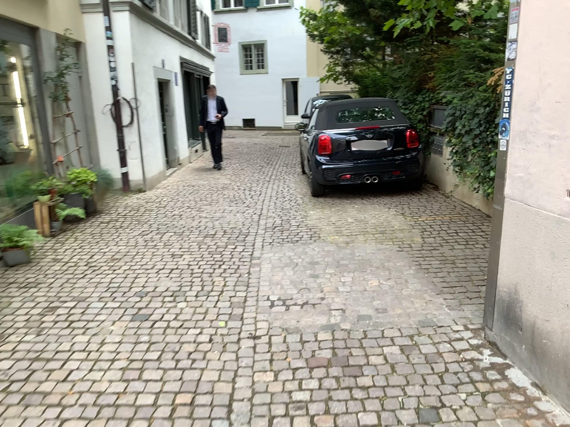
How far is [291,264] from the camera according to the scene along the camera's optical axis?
423cm

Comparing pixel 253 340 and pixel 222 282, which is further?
pixel 222 282

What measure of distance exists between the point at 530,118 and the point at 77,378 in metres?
2.69

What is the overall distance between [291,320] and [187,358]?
762 millimetres

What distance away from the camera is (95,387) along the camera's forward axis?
2.48 metres

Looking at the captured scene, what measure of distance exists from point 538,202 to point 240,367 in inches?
69.5

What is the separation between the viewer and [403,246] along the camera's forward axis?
4.57m

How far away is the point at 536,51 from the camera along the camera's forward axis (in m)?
2.21

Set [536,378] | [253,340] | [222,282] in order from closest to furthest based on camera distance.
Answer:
[536,378] < [253,340] < [222,282]

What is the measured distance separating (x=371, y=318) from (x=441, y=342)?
1.63 ft

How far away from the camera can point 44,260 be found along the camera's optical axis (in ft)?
14.6

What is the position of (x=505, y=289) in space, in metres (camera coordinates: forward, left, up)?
(2.58, -1.23, -0.41)

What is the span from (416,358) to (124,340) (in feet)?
5.82

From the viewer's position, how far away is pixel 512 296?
2.52 metres

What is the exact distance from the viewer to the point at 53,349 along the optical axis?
9.36 feet

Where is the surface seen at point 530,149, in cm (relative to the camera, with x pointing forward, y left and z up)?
(231, -122, 32)

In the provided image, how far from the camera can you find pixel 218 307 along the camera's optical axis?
135 inches

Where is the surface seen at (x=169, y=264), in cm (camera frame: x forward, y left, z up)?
(432, 101, -47)

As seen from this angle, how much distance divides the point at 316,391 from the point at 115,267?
2.54m

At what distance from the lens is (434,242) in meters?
4.65

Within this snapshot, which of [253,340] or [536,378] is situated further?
[253,340]

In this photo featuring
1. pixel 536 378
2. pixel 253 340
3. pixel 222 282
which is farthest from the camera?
pixel 222 282

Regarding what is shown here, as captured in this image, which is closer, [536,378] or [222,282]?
[536,378]
